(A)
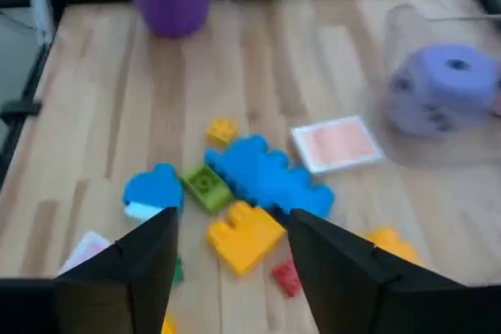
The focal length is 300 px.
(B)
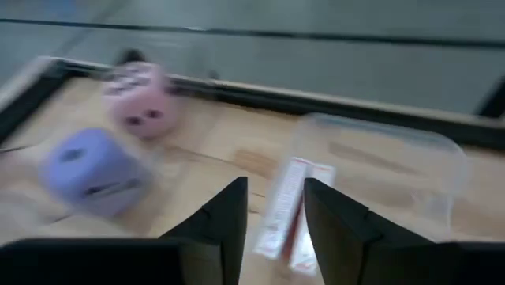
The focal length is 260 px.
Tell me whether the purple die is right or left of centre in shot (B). left
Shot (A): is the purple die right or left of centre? right
